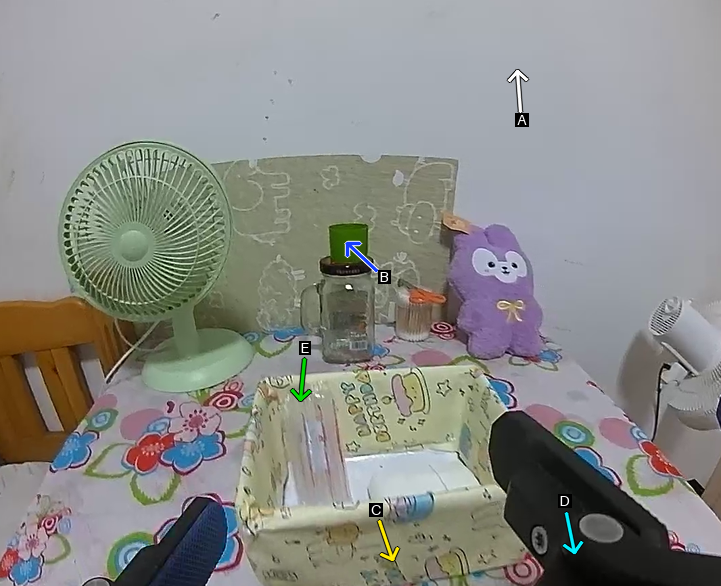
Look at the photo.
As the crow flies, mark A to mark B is 41.9 cm.
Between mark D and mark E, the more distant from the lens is mark E.
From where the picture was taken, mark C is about 22.2 cm away.
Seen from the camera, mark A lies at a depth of 59.2 cm.
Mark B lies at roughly 53.1 cm from the camera.
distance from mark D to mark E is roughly 30.1 cm
